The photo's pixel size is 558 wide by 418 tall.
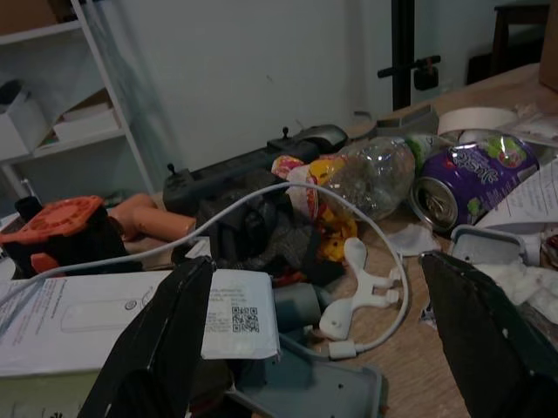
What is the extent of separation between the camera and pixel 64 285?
7.71 inches

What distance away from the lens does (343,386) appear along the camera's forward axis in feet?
0.662

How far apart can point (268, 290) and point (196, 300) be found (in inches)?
4.70

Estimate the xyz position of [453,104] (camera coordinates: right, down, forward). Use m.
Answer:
(0.257, -0.157, 0.538)

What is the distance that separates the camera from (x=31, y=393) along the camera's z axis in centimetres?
16.3

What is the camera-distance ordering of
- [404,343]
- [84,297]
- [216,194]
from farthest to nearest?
[216,194] → [404,343] → [84,297]

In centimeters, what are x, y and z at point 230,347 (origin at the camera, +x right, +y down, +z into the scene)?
(-2.8, 7.2, 17.8)

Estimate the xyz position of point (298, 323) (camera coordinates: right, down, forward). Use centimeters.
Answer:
(0.8, 7.8, 23.3)

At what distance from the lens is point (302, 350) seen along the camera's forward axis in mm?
217

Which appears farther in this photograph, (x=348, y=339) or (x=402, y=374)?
(x=348, y=339)

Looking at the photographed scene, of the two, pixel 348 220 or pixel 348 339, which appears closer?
pixel 348 339

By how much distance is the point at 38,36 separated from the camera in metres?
0.936

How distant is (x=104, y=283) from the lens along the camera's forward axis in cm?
19.6

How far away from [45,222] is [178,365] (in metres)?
0.268

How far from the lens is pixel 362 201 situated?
27.1 cm

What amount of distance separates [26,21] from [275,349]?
1.168 meters

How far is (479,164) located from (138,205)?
339 mm

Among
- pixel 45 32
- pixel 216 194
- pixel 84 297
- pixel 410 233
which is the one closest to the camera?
pixel 84 297

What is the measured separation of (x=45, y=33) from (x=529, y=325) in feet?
4.007

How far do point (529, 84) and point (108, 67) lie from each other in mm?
1161

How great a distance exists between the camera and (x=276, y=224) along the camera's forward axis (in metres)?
0.261

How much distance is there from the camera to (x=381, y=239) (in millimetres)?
309

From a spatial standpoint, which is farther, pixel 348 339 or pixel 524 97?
pixel 524 97
